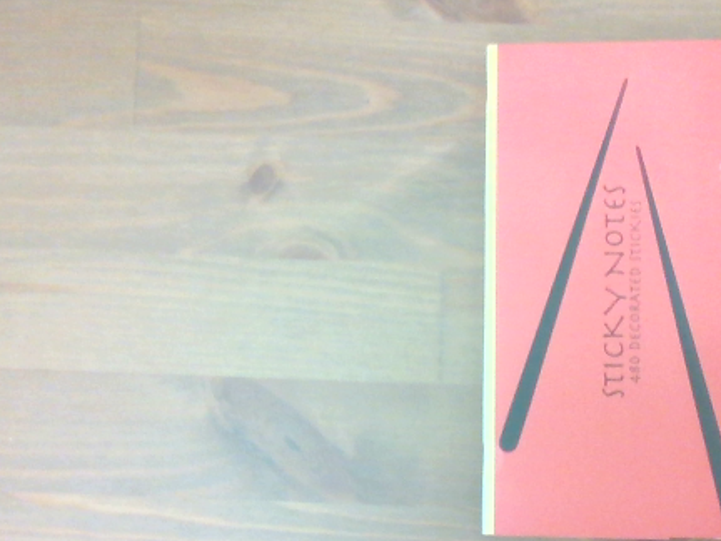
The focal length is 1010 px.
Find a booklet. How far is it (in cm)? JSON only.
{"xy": [661, 288], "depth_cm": 36.3}
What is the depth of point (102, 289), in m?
0.373
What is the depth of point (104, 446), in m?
0.371
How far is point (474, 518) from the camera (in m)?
0.367
